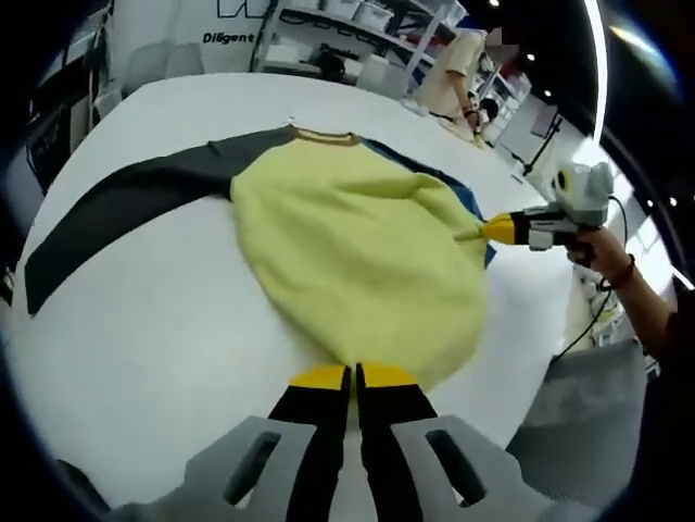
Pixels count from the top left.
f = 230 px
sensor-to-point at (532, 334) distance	9.6 in.
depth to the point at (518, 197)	28.5 in.
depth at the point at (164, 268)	5.4 in.
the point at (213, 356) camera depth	4.7 in.
